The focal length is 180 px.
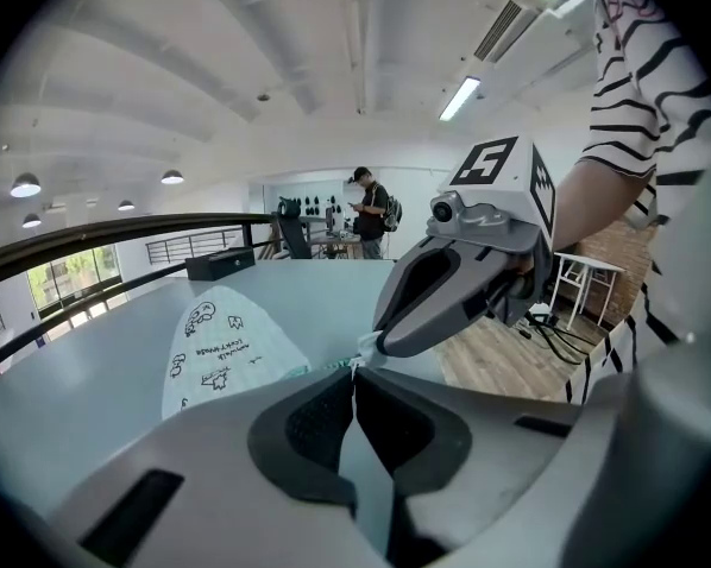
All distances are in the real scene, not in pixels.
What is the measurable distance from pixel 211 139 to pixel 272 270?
19.167ft

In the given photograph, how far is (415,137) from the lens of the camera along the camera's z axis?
3177mm

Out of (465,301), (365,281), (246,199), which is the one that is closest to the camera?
(465,301)

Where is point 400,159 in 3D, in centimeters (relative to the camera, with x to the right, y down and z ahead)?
(97.9, -270.7, 339.1)

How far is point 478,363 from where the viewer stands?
1101mm

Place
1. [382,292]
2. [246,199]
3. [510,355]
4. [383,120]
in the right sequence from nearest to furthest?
1. [382,292]
2. [510,355]
3. [383,120]
4. [246,199]

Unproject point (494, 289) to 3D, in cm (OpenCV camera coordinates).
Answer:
(10.2, 0.4, 11.4)

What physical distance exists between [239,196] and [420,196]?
14.518ft

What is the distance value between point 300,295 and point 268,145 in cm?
489.6

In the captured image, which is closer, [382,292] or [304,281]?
[382,292]

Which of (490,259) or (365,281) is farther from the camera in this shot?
(365,281)

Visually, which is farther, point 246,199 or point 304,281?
point 246,199

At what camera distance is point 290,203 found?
135.6cm

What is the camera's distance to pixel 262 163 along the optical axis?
3.552 metres

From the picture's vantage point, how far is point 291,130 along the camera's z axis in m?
3.259

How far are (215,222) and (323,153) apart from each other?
12.128ft

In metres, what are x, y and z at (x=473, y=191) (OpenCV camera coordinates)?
(0.087, -0.067, 0.109)

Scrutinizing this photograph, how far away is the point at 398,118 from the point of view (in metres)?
3.053

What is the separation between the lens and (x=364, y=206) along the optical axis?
6.591 feet

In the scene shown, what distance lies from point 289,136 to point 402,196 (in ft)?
9.859

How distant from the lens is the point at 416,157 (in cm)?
334.2

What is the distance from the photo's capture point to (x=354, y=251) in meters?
2.393

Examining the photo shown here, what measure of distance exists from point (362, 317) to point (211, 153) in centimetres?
608.8
